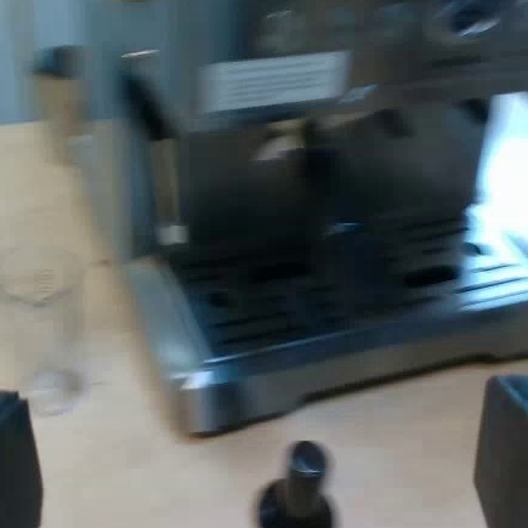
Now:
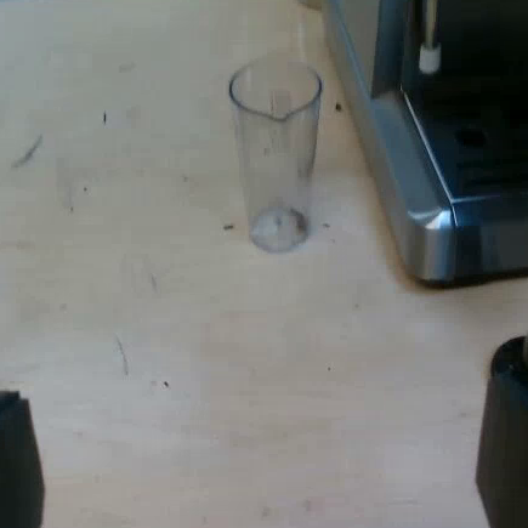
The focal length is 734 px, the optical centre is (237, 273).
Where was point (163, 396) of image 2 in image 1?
out of view
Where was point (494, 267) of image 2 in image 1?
[251, 414]
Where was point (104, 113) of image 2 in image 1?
out of view
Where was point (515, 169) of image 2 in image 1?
[259, 325]
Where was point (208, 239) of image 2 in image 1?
out of view
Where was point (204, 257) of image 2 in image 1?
out of view
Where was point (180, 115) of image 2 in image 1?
out of view
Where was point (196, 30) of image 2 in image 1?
out of view
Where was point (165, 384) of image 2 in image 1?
out of view
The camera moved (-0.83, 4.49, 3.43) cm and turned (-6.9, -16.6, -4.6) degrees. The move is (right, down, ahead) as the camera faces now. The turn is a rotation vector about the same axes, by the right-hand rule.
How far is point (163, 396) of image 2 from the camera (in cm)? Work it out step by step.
Match in image 1: out of view, so can't triangulate
Depth ≈ 41.3 cm
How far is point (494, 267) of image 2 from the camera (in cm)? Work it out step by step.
Match in image 1: (251, 414)
Lens distortion: small
Without the rotation = (251, 414) rotated by (6.9, 16.6, 4.6) degrees = (461, 337)
Parallax in y = 337 - 267 = 70 px
Pixels from centre = 337 - 273 = 64 px
Depth = (focal length × move down - pixels from centre × move ahead) / parallax = (734 × 4.49 - 64 × 3.43) / 70 = (3295.66 - 219.52) / 70 = 3076.14 / 70 = 43.9 cm
